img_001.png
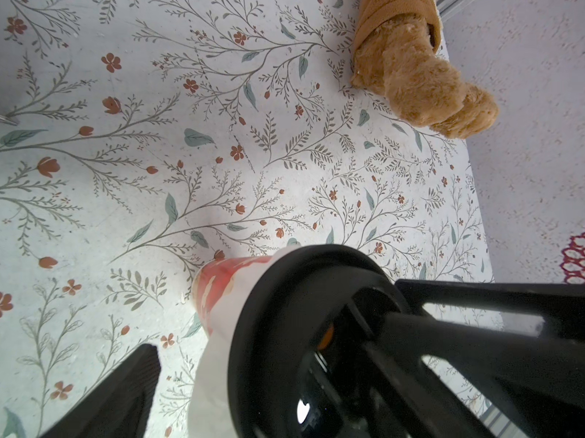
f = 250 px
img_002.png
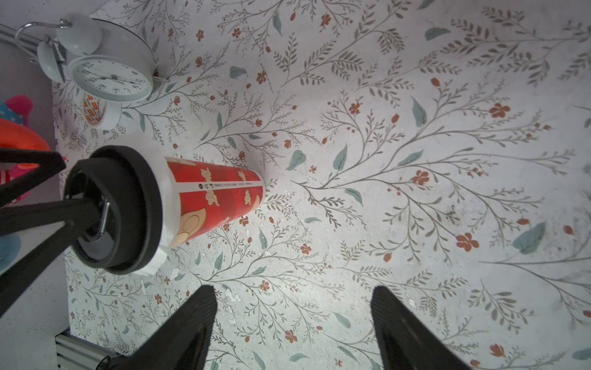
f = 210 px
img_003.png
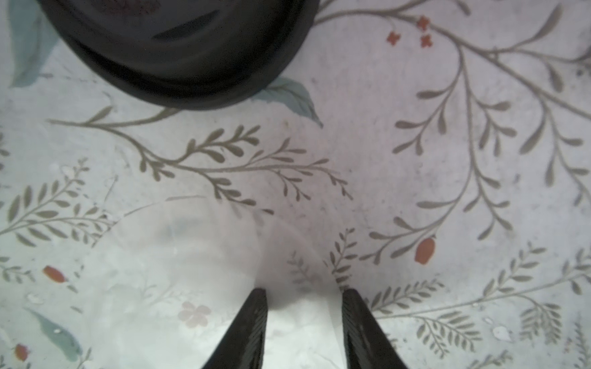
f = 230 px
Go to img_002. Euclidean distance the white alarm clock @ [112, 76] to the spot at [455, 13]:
18.8 inches
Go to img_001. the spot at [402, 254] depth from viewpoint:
15.2 inches
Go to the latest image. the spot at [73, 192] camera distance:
3.7 inches
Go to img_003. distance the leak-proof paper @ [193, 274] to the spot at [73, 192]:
2.2 inches
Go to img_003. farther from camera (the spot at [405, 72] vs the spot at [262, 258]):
the spot at [262, 258]
